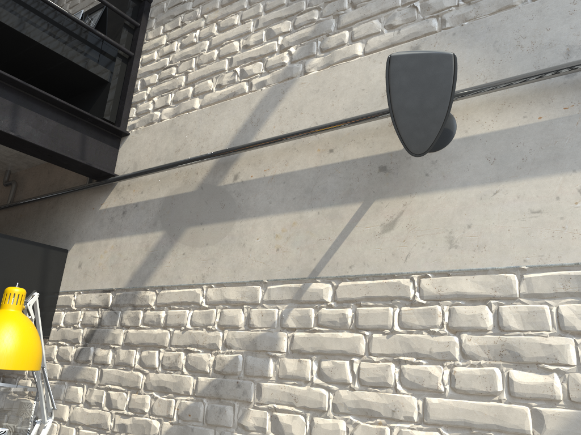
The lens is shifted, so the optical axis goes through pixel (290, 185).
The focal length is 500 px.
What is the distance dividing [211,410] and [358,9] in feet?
4.94

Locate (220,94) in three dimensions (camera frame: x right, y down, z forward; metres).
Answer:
(-0.30, -0.39, 2.17)

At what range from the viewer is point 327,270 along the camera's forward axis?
62.2 inches

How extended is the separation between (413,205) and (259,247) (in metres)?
0.58

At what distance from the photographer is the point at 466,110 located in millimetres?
1483

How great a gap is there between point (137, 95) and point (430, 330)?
6.18 feet

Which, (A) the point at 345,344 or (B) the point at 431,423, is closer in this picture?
(B) the point at 431,423

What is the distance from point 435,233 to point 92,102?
192 cm

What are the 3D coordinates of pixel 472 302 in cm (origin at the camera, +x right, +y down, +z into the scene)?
(48, 31, 131)

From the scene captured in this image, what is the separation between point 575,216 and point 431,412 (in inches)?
23.8

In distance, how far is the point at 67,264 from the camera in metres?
2.43

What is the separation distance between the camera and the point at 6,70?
2.50 m

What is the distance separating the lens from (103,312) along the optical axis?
2.16 metres

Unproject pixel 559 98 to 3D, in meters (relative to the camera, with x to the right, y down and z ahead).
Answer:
(0.72, -0.23, 1.34)

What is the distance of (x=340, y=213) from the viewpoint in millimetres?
1622

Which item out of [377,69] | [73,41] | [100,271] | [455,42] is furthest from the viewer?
[73,41]

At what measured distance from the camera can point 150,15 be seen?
9.02 ft

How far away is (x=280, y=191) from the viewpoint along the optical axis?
1.80 meters

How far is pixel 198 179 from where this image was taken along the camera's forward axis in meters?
2.08

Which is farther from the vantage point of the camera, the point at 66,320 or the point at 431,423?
the point at 66,320

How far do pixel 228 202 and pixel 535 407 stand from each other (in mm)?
1204

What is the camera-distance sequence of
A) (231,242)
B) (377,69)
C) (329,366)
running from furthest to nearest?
(231,242)
(377,69)
(329,366)

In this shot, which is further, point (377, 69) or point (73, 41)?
point (73, 41)
